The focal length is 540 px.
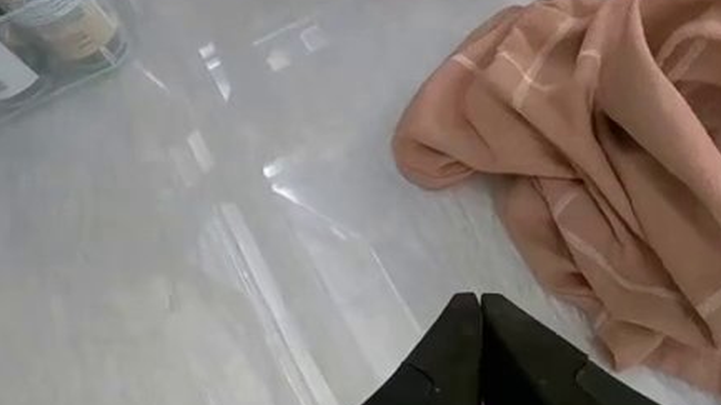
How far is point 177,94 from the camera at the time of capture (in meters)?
0.445

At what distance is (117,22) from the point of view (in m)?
0.455

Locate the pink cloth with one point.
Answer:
[673,155]

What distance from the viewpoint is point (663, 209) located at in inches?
10.21

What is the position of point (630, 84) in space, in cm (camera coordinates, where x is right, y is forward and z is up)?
(13.4, 25.4, 5.9)

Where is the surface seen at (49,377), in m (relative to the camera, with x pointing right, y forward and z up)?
(-0.196, 0.368, -0.112)

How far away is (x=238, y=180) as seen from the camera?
40.4cm

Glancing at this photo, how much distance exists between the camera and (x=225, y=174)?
0.407 m

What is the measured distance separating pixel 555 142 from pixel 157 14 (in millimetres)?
357

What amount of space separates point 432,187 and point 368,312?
94 millimetres

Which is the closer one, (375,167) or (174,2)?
(375,167)

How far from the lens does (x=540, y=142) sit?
1.040ft

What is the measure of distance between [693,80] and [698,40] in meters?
0.039

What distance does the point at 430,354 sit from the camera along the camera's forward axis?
0.248 ft

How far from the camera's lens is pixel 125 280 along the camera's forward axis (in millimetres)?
387

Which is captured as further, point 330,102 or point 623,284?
point 330,102

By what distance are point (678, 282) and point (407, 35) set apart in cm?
27.8

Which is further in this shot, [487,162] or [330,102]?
[330,102]
